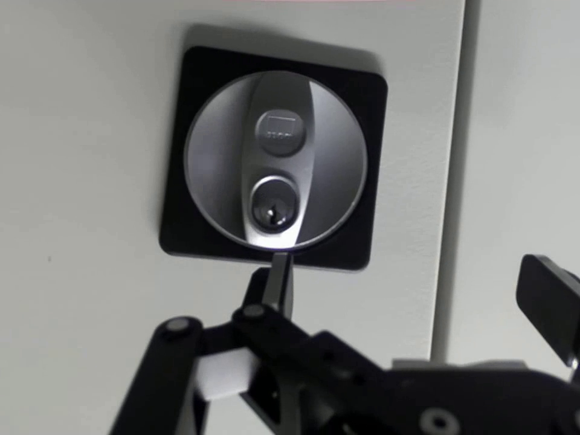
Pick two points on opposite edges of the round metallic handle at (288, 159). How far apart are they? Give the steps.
True size ≈ 7.6 cm
Endpoints: (184, 166), (366, 155)
Size in pixels = sqrt((366 - 184)^2 + (166 - 155)^2) = 182 px
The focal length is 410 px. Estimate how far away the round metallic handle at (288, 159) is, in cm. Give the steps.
Distance = focal length * true size / size in pixels = 410 * 7.6 / 182 = 17.1 cm
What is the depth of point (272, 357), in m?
0.097
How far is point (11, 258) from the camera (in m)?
0.162
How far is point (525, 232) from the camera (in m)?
0.190
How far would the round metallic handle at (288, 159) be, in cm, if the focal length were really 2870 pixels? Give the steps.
Distance = focal length * true size / size in pixels = 2870 * 7.6 / 182 = 119.8 cm
